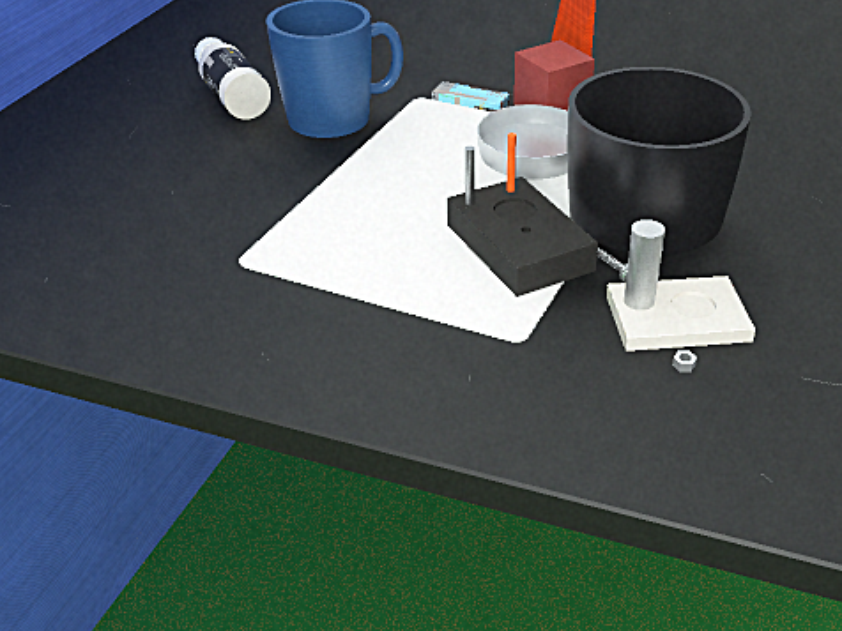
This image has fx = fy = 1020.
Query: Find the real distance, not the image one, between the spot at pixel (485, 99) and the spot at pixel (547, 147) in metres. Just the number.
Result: 0.098
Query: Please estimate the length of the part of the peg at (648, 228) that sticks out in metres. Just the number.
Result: 0.058
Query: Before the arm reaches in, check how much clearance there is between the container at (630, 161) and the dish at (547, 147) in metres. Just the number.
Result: 0.018
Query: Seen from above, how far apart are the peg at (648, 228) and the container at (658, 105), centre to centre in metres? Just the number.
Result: 0.129
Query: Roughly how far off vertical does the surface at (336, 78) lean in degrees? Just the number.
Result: 4
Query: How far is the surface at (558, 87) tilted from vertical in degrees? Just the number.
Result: 0
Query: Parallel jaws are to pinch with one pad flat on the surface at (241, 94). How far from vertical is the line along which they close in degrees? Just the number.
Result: 90
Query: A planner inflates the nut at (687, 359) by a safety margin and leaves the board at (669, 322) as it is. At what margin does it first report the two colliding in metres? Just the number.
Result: 0.012
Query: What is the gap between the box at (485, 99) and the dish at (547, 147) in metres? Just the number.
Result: 0.033
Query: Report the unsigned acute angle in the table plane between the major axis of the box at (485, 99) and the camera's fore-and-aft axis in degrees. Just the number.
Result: 64
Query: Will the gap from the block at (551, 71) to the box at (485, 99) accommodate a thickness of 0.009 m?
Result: No.
